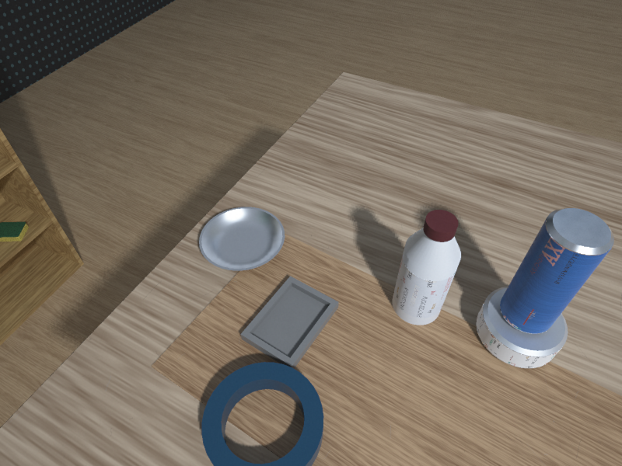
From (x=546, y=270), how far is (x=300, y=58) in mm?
2624

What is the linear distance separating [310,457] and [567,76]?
2.881 metres

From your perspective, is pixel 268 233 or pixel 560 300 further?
pixel 268 233

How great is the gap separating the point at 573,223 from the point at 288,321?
0.297 m

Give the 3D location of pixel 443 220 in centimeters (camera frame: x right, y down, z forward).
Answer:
(12.3, -1.1, 41.5)

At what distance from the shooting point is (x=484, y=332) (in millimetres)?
471

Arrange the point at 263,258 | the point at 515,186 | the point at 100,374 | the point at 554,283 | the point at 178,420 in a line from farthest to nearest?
the point at 515,186
the point at 263,258
the point at 100,374
the point at 178,420
the point at 554,283

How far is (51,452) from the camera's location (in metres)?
0.414

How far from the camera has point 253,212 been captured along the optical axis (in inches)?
23.60

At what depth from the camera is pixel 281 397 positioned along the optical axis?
0.446 metres

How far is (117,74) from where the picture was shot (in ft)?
8.628

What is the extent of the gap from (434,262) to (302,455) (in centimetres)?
21.1

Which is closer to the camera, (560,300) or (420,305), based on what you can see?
(560,300)

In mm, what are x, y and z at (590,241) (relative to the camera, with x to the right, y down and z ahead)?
(226, 7, 360)

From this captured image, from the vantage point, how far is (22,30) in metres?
2.408

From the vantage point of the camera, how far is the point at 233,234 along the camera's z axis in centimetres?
58.8

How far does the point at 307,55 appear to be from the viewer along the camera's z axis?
277.5cm

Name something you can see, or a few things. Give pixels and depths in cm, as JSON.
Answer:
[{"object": "bottle", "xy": [427, 269], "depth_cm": 42.9}, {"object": "can", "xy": [555, 269], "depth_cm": 37.9}]
